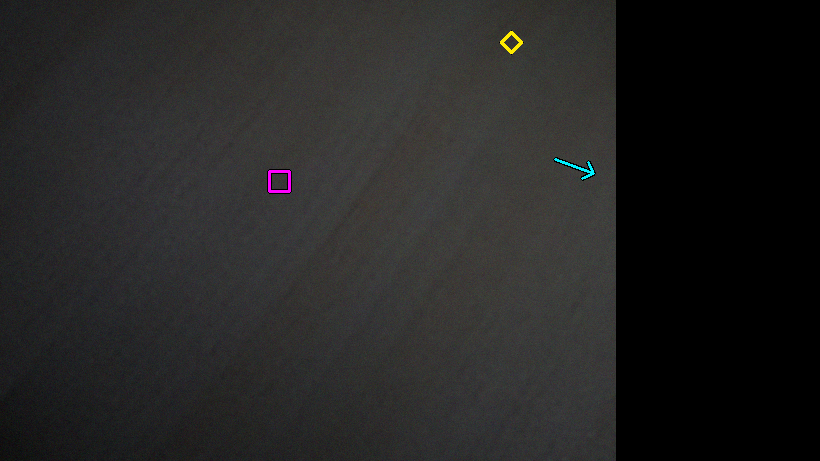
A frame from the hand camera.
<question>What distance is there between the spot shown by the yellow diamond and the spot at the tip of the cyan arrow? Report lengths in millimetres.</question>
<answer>24 mm</answer>
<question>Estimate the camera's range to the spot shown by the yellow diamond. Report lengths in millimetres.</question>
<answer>129 mm</answer>
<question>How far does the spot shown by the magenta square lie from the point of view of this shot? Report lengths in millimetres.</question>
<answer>117 mm</answer>
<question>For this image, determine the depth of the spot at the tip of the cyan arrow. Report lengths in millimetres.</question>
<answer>119 mm</answer>
